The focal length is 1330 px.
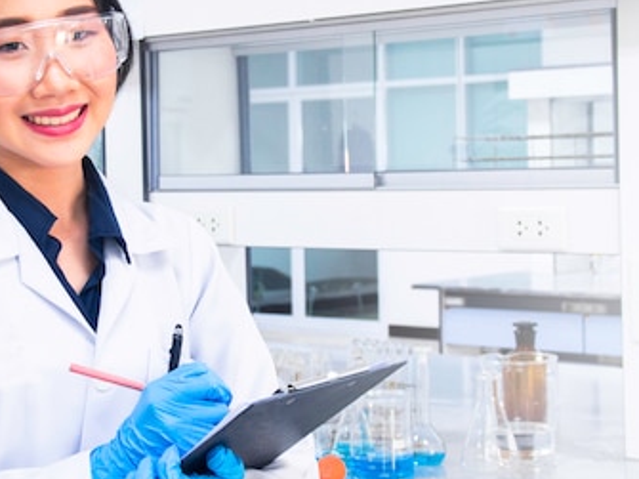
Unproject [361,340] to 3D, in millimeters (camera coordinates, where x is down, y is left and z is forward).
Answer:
(221, -92, 2922)

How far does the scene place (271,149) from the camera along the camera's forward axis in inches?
129

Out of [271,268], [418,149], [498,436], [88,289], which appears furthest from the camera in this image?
[271,268]

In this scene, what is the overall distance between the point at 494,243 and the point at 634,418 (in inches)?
17.3

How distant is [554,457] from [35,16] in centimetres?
148

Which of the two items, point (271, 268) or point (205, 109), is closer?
point (205, 109)

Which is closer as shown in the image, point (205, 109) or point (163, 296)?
point (163, 296)

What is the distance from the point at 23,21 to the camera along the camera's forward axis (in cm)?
145

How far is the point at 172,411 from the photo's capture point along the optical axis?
133 cm

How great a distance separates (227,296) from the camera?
1644 mm

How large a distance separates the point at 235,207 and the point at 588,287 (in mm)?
3820

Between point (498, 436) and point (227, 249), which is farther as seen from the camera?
point (227, 249)

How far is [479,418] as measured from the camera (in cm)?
263

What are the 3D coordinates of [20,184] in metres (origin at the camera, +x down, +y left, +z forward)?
(-0.06, 0.35, 1.53)

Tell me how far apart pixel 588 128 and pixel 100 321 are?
1570 mm

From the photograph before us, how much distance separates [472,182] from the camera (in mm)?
2782

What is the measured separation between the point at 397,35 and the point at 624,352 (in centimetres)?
84

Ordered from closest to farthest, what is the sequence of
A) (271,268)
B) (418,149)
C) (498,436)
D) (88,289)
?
(88,289)
(498,436)
(418,149)
(271,268)

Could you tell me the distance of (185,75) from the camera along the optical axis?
3.36 metres

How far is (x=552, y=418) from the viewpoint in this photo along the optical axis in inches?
102

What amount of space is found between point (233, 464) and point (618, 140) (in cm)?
144

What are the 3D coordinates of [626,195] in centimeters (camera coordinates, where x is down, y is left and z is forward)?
(-8, -58, 255)

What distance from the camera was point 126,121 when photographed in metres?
3.36
